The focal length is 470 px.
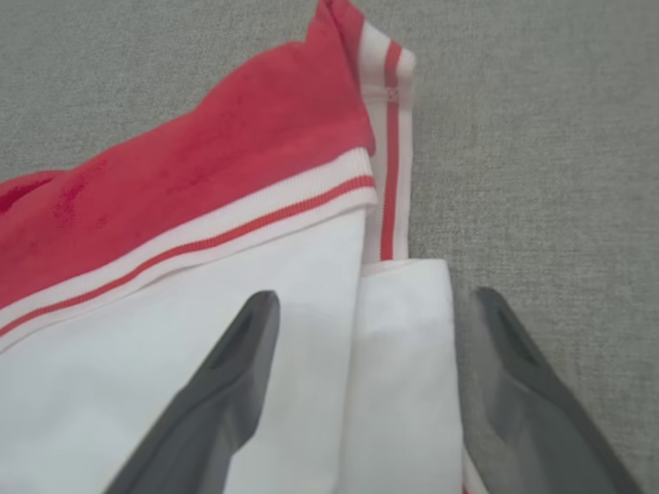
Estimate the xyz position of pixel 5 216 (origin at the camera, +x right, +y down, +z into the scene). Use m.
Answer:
(-0.102, -0.010, 0.154)

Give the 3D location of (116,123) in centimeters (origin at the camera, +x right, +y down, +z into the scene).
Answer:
(-8.8, -5.2, 20.1)

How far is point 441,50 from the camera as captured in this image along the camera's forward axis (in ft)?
0.518

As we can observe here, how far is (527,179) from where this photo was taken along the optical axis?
5.15 inches

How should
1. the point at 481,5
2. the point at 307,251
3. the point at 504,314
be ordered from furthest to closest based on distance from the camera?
1. the point at 481,5
2. the point at 307,251
3. the point at 504,314

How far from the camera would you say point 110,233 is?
0.146m

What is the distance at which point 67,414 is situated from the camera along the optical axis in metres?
0.130

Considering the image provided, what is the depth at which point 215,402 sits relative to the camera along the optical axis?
0.249ft

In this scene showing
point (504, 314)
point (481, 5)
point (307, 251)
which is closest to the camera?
point (504, 314)

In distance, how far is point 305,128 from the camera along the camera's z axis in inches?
5.01

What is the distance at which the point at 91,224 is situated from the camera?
0.148 metres

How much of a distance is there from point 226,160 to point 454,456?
9.7cm

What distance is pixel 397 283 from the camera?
12.2 cm

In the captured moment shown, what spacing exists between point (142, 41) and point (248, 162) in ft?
0.421

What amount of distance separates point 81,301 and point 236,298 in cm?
4.9

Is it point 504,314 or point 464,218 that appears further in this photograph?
point 464,218

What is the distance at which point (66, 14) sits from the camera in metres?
0.260

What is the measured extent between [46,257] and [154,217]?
38 millimetres

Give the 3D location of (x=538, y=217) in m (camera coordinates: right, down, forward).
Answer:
(0.058, -0.008, 0.126)

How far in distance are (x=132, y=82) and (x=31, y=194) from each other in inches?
2.96

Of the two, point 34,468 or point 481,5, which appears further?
point 481,5

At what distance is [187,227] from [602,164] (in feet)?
0.388
